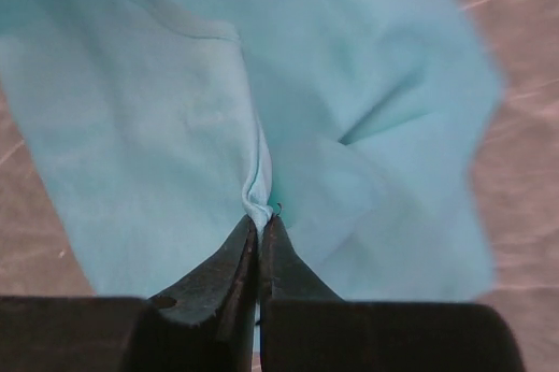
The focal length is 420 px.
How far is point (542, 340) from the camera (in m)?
0.40
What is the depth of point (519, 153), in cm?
39.4
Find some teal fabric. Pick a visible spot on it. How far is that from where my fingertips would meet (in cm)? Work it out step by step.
Where the fingertips would meet: at (261, 224), depth ≈ 14.9 cm
Teal fabric: at (348, 103), depth ≈ 36.7 cm
Ahead = object depth − fingertip depth = 36.7 − 14.9 = 21.8 cm
Right of the fingertips ≈ 6.8 cm
Down from the fingertips ≈ -7.8 cm
Straight-line distance = √(ahead² + right² + down²) = √(21.8² + 6.8² + (-7.8)²) = 24.1 cm
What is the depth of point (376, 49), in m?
0.37
